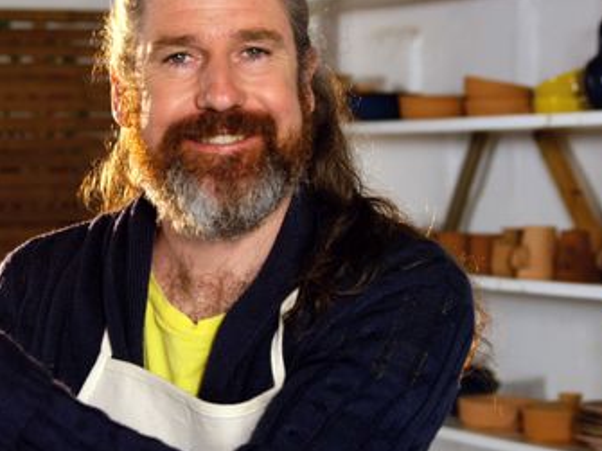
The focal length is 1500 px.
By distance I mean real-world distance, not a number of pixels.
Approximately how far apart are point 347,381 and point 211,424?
0.32m

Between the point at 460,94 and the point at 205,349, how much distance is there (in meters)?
3.10

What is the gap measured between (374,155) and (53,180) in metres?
1.15

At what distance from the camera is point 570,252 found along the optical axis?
13.7ft

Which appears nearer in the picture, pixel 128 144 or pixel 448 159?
pixel 128 144

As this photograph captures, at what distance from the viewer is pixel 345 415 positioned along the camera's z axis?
5.05ft

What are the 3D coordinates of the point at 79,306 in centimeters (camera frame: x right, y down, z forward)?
(-30, 11, 200)

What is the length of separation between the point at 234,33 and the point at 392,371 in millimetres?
496

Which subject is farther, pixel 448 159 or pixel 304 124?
pixel 448 159

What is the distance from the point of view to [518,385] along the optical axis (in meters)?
4.79

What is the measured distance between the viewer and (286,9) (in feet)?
6.38

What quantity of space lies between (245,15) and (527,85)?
9.84 feet

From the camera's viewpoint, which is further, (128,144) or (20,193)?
(20,193)

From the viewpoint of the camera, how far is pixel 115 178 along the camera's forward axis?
7.73 ft

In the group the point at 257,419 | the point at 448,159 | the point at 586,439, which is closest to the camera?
the point at 257,419

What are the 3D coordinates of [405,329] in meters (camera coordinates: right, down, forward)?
(0.11, 0.11, 1.64)

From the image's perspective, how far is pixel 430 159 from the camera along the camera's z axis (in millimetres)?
5075

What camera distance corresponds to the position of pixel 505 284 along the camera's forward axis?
4.28 meters

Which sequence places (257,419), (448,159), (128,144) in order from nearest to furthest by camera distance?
1. (257,419)
2. (128,144)
3. (448,159)

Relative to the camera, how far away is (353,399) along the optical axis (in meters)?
1.55

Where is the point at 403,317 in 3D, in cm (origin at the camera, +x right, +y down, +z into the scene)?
(11, 10, 165)

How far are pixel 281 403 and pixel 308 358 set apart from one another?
0.29ft

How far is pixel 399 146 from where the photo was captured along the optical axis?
5.14m
